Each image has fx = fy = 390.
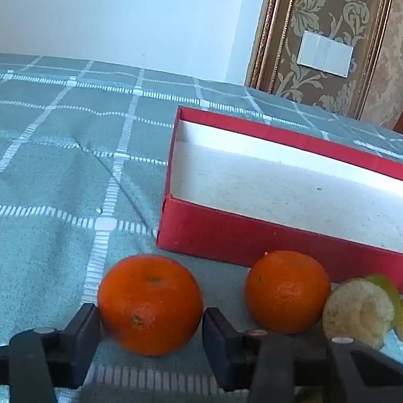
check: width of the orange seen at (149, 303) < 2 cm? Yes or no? No.
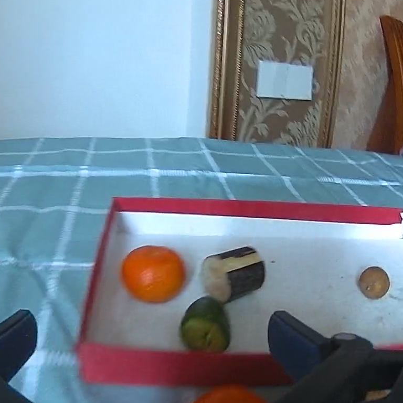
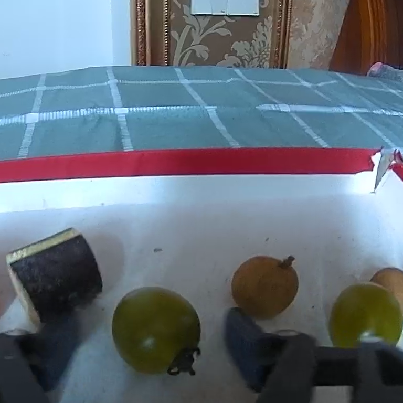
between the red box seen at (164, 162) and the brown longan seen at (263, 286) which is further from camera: red box
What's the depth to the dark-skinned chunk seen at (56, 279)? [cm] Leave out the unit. 15.0
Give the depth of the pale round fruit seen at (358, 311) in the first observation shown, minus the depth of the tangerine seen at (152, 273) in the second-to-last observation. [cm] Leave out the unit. -10.8
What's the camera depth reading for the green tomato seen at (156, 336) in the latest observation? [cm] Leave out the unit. 13.3
